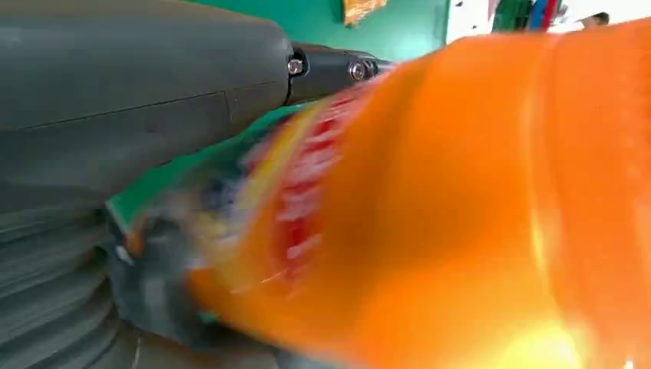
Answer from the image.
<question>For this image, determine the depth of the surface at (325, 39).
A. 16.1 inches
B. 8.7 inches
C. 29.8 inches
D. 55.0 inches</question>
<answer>A</answer>
